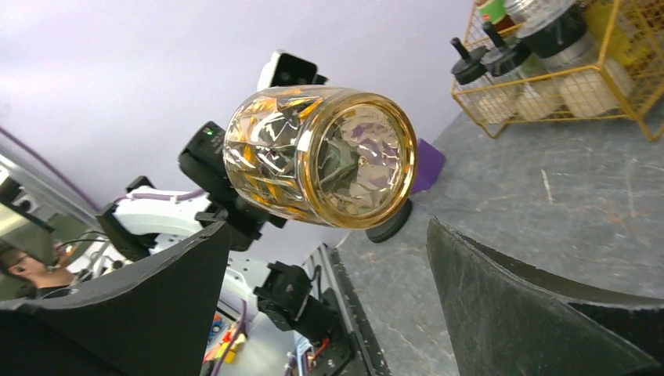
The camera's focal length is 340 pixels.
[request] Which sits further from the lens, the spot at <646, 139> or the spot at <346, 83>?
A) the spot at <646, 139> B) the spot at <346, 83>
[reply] B)
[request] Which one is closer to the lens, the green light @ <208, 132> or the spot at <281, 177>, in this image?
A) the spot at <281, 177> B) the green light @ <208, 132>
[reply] A)
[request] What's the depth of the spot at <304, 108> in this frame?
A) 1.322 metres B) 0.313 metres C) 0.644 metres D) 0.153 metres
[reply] D)
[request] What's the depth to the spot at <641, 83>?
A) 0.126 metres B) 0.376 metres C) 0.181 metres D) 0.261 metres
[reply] B)
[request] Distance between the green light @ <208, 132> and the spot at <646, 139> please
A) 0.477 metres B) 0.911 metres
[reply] A)
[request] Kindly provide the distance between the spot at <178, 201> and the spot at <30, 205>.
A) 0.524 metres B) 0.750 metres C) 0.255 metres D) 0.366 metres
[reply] A)
